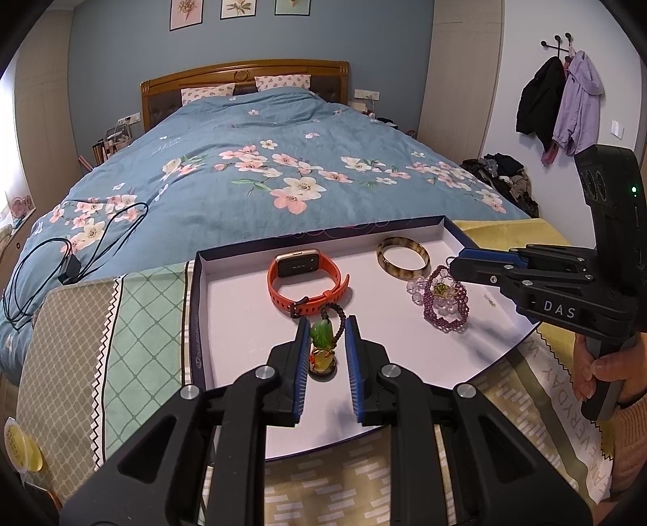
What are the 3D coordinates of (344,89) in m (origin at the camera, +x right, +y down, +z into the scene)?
(0.157, -1.498, 1.802)

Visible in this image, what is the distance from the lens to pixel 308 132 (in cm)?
103.4

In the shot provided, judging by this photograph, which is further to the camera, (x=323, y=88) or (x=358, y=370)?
(x=323, y=88)

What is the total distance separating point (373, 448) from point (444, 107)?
2.557 m

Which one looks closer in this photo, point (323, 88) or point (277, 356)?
point (277, 356)

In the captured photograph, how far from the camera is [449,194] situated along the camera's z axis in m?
0.633

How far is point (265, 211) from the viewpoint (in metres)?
0.435

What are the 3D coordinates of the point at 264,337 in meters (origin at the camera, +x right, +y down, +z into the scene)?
(-0.050, 0.061, 0.190)

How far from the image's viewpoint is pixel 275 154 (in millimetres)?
700

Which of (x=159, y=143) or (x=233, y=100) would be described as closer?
(x=159, y=143)

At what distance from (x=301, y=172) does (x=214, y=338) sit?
1.629ft

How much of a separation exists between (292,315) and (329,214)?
0.296 m

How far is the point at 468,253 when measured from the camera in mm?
180

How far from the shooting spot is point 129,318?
7.15 inches

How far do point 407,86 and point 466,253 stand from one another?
2.585 m

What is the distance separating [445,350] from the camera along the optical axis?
188mm

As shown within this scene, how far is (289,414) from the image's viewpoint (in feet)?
0.199
